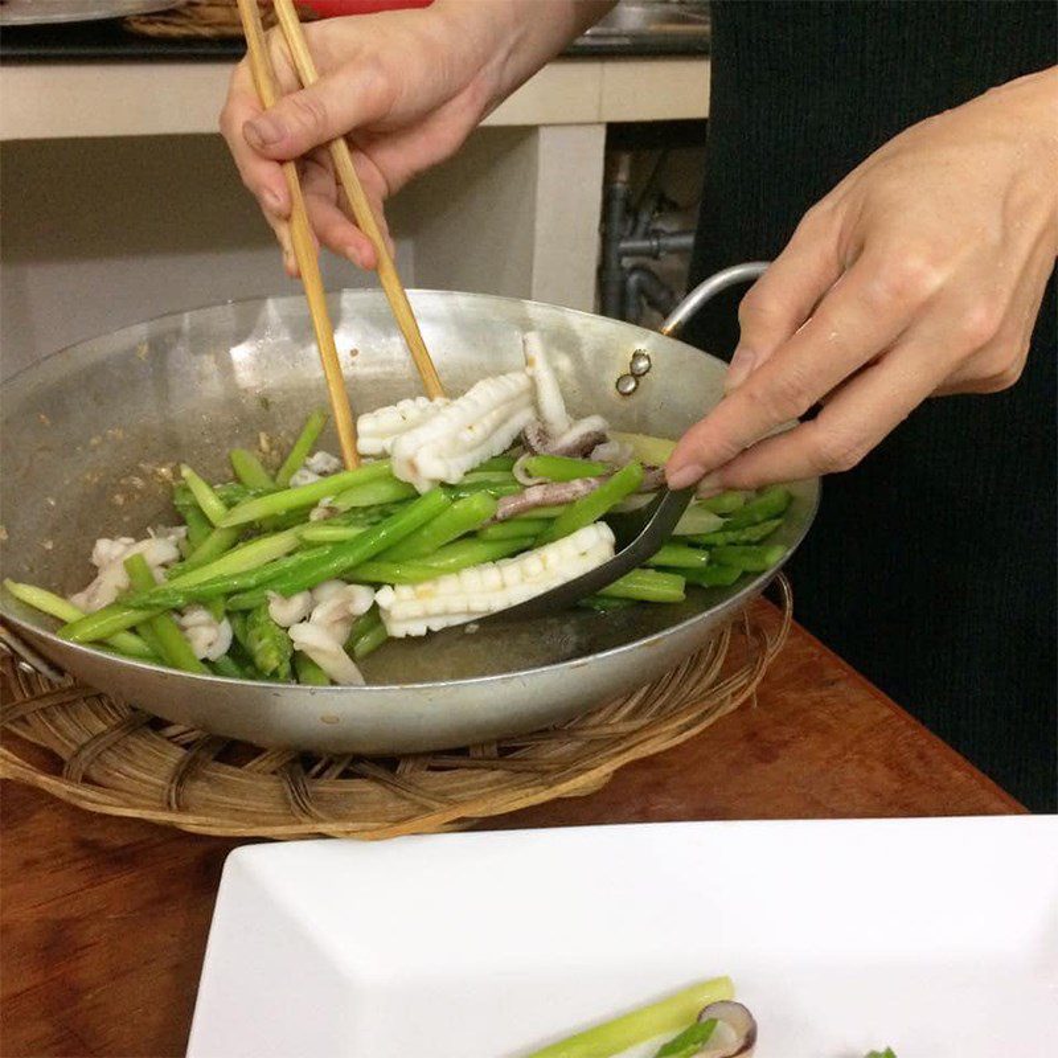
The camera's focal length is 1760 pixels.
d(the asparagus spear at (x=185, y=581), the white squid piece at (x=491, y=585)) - 12.3 centimeters
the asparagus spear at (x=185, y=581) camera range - 69.6 centimeters
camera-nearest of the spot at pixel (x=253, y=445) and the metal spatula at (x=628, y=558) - The metal spatula at (x=628, y=558)
